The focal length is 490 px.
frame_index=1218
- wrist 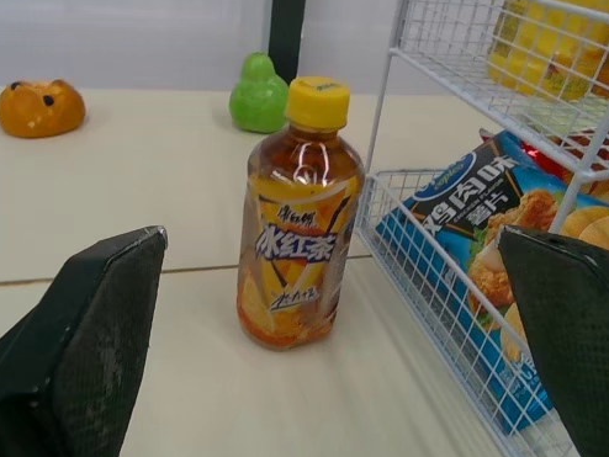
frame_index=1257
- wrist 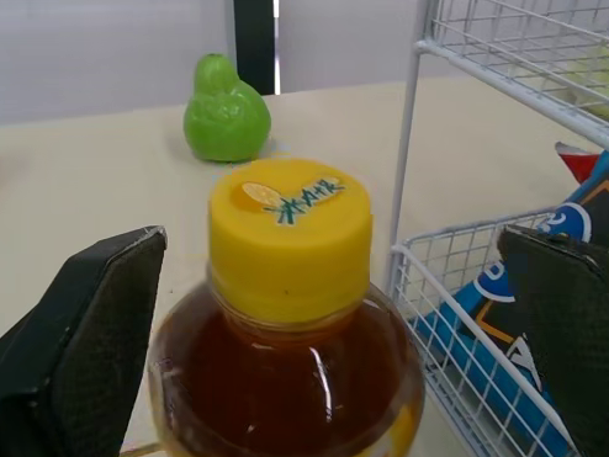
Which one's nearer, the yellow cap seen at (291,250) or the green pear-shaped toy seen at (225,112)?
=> the yellow cap
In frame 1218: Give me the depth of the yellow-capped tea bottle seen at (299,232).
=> 0.246 m
